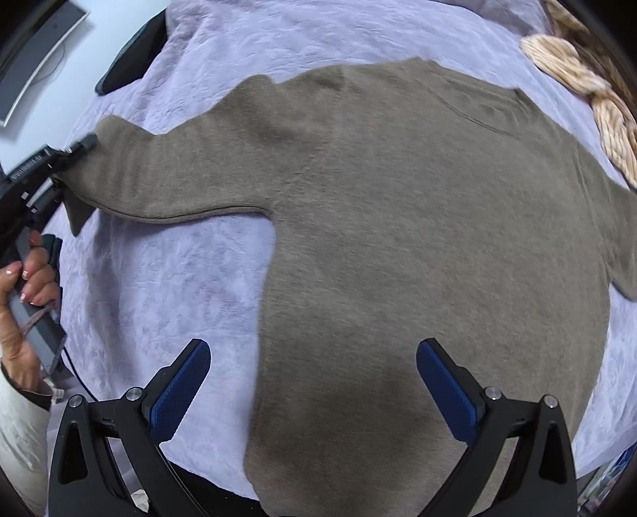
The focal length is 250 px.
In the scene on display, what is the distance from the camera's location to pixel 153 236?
0.763 feet

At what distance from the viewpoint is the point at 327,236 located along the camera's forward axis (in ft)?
0.602

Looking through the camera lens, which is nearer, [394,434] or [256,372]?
[394,434]

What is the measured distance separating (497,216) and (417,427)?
0.617ft

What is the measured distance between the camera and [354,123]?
0.190 m

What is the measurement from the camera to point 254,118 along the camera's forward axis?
0.210 m

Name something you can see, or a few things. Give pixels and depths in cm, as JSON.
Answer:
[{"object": "olive-brown knit sweater", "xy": [418, 223], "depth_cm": 17.5}, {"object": "lilac bed cover", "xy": [167, 286], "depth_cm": 22.4}]

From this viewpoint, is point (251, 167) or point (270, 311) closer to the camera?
point (270, 311)

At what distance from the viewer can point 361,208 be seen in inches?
7.18

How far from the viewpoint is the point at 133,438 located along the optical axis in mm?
43

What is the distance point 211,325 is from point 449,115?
304 mm

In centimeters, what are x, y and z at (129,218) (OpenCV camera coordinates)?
(-22.3, -6.4, 23.1)

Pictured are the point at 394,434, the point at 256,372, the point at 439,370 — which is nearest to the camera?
the point at 439,370

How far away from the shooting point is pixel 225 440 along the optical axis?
196 mm

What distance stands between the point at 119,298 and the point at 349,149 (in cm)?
31.1

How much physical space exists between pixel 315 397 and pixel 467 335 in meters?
0.134

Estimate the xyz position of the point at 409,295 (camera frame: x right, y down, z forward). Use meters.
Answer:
(0.072, 0.018, 0.173)

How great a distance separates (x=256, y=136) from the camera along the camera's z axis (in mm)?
215
